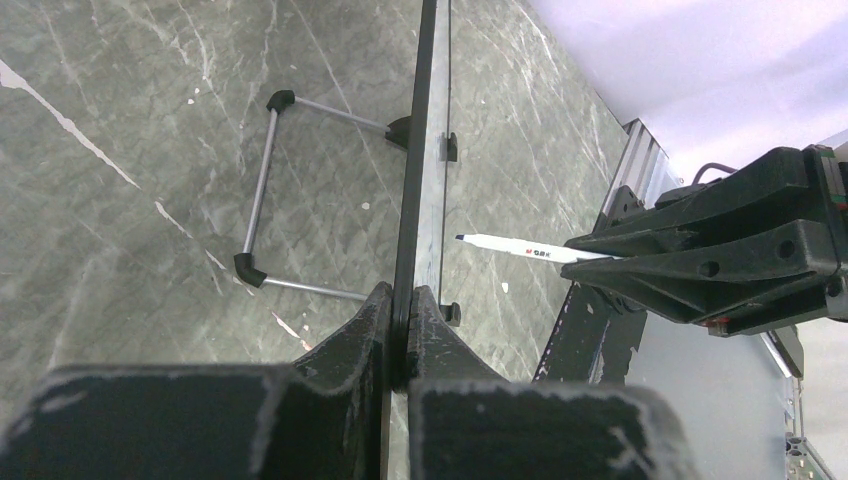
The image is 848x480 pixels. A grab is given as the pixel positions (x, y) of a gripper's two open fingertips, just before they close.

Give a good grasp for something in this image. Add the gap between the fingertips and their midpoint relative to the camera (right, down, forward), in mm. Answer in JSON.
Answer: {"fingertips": [[493, 274], [502, 234]], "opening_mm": 31, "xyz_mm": [47, 7, 270]}

